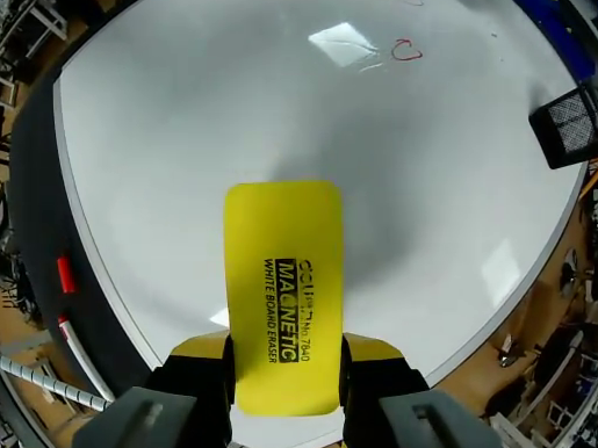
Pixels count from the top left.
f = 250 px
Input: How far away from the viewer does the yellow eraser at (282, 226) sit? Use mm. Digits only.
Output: 90
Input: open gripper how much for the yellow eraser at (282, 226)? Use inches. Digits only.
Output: 1.7
